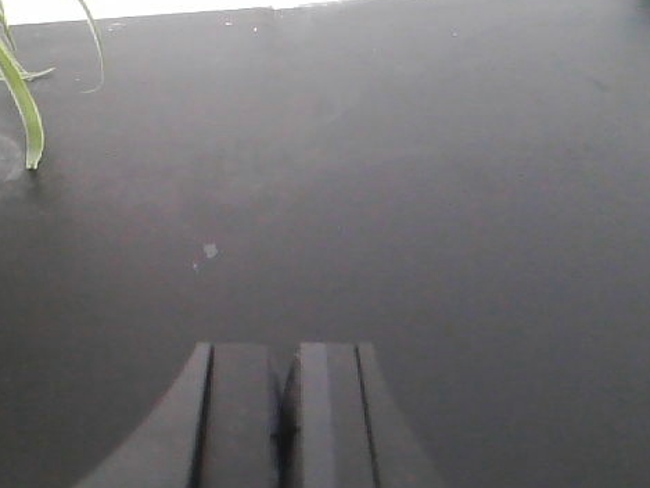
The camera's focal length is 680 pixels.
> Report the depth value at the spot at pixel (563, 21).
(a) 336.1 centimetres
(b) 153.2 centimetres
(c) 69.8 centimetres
c
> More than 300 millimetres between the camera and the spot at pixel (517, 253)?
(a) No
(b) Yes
b
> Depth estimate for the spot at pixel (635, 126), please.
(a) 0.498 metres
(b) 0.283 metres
a
